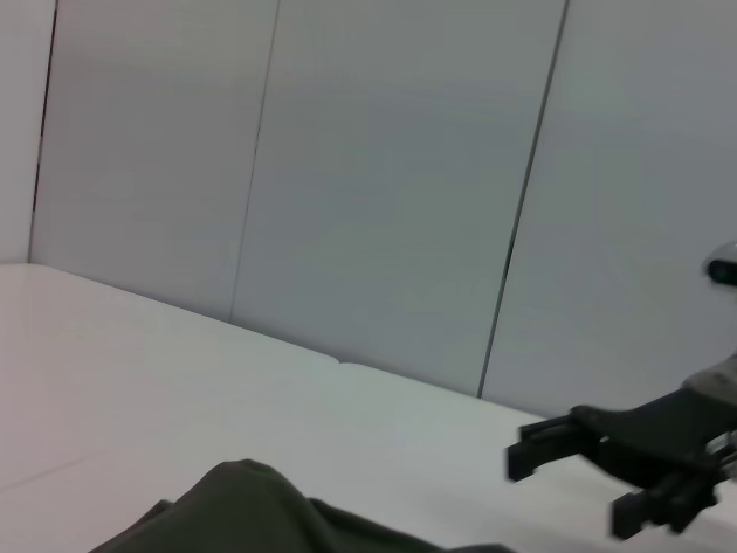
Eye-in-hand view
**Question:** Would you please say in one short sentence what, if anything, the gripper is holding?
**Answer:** The gripper does not appear to be holding anything.

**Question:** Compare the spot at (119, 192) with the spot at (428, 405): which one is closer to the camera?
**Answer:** The spot at (428, 405).

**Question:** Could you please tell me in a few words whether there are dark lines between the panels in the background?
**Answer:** Yes, there are.

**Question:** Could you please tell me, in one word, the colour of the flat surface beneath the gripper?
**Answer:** White

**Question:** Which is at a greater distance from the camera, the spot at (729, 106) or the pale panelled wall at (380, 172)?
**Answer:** The pale panelled wall at (380, 172).

